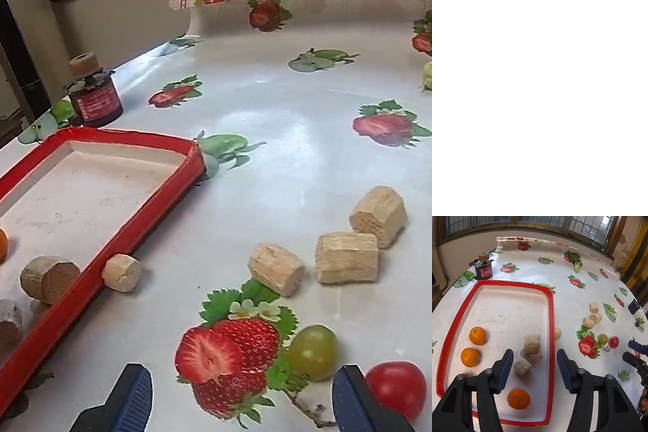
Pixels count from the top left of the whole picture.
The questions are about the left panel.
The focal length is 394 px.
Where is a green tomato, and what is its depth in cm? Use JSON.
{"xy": [312, 352], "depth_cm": 18.4}
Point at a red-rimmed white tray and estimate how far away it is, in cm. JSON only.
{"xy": [129, 231], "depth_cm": 25.8}
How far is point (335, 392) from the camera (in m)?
0.12
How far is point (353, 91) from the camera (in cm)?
38.6
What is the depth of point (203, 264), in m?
0.26
